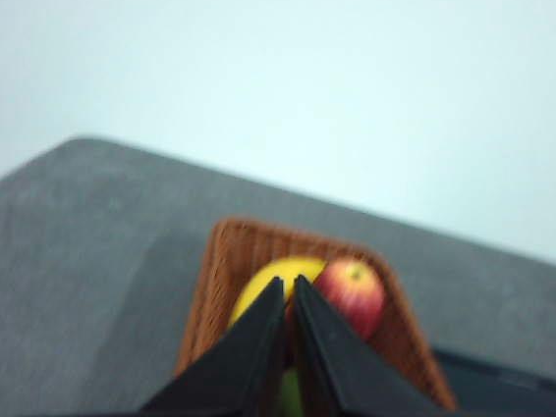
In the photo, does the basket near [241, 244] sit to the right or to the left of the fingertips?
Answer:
Left
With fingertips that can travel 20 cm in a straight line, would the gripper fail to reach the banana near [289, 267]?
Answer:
Yes
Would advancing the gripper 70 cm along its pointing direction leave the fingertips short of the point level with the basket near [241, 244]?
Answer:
No
